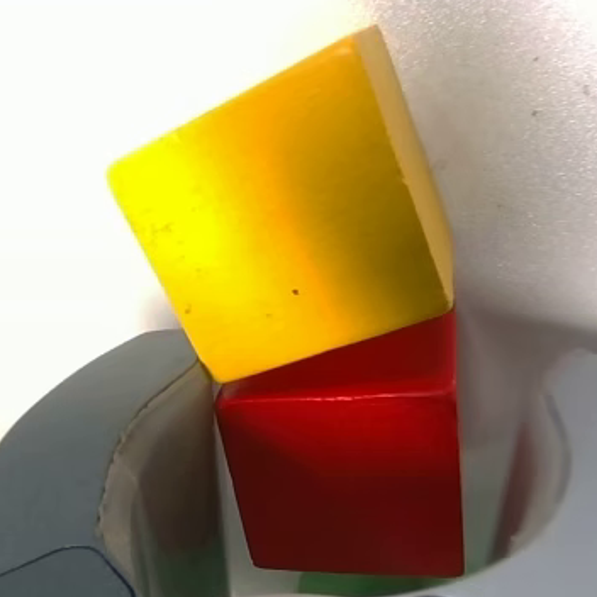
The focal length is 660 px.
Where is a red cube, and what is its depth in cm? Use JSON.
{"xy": [351, 480], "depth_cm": 11.4}
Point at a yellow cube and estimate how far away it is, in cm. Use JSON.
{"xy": [297, 226], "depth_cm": 9.6}
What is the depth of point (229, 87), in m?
0.125
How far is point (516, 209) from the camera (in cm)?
12.2
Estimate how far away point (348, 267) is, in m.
0.097
